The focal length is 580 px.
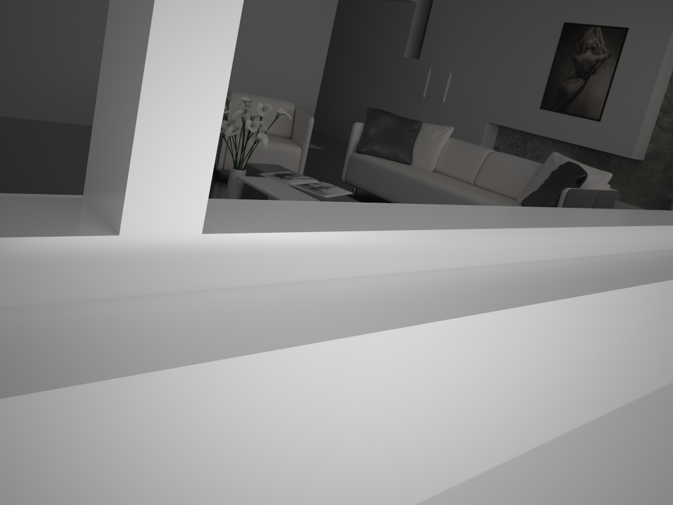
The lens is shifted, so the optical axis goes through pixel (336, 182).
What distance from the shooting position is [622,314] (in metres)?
2.16

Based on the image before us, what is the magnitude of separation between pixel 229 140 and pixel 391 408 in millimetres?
3777

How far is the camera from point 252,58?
6.95 m

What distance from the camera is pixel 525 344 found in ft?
5.71

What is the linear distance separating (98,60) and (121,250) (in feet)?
19.5

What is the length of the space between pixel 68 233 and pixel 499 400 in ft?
5.13

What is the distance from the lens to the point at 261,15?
22.5 feet

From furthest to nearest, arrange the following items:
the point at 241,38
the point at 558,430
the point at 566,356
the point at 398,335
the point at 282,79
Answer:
1. the point at 282,79
2. the point at 241,38
3. the point at 558,430
4. the point at 566,356
5. the point at 398,335

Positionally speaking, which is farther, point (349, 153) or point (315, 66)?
point (315, 66)

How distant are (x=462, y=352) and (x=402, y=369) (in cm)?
23

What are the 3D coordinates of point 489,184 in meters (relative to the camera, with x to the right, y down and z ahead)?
(1.34, 0.01, 5.08)

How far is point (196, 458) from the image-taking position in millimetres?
1059

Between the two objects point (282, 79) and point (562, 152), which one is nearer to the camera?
point (562, 152)

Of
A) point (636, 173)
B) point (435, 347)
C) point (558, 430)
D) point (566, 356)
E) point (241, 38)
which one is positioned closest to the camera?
point (435, 347)

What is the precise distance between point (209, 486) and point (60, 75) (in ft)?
17.9

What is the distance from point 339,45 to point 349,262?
9218 mm

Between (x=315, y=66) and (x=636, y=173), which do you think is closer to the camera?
(x=636, y=173)

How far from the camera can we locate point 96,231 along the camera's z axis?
0.51m

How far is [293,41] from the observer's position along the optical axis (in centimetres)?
724

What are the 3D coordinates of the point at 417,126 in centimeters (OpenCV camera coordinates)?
(78, -55, 563)

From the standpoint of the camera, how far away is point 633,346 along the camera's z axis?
2.33 m

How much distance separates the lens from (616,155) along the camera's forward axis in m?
6.36

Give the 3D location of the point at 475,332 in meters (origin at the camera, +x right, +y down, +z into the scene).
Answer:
(0.37, 0.40, 1.54)
